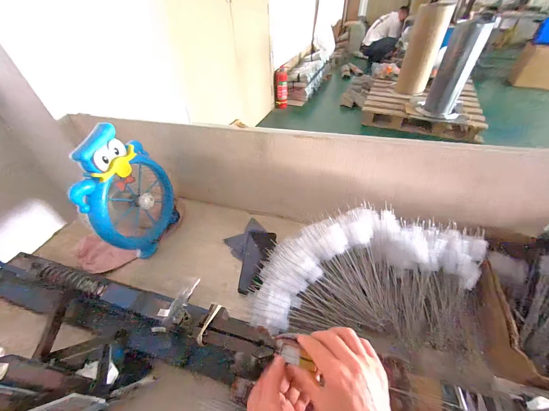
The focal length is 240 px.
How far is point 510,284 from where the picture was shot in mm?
476

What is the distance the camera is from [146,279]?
0.538 m

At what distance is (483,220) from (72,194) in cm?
84.8

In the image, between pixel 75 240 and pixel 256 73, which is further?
pixel 256 73

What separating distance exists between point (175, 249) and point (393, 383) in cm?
55.9

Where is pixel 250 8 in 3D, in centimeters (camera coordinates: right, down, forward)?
(-20.0, -167.1, 200.5)

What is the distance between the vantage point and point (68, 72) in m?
0.800

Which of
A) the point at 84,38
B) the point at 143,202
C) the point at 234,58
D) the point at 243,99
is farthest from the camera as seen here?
the point at 243,99

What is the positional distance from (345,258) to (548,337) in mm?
360

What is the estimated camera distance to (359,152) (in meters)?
0.505

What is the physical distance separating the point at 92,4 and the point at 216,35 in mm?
1127

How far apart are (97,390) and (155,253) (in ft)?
1.078

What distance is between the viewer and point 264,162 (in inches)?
24.05

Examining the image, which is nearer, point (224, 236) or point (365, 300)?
point (365, 300)

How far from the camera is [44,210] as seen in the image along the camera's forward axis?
3.268 ft

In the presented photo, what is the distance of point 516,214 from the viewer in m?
0.490

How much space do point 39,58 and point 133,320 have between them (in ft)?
2.610

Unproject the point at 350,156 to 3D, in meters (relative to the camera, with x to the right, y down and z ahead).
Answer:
(0.167, -0.108, 0.520)

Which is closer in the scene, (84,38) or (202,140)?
(202,140)

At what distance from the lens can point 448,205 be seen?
0.522m

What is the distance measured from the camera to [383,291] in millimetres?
458

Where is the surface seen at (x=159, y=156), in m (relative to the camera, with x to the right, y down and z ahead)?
(-0.319, -0.136, 0.654)

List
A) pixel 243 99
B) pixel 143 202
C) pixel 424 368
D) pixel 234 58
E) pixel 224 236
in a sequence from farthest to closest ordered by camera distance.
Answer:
pixel 243 99
pixel 234 58
pixel 224 236
pixel 143 202
pixel 424 368
